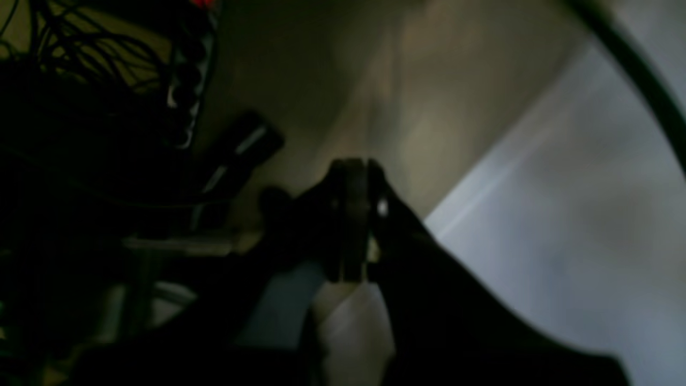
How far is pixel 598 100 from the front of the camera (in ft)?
0.481

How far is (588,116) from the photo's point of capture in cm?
14.9

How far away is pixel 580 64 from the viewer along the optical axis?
14.0cm

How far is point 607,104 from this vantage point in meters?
0.147

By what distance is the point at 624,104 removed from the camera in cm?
14.5

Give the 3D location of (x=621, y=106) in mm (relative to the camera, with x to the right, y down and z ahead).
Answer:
(139, -45, 146)

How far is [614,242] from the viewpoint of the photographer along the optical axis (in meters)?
0.165

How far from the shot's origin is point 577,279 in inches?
6.96

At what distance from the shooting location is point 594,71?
14.1cm

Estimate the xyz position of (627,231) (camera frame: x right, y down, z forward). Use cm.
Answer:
(15.7, 2.0, 16.2)

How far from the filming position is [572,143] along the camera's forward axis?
0.509 feet

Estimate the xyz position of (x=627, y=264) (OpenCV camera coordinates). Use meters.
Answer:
(0.162, 0.040, 0.167)
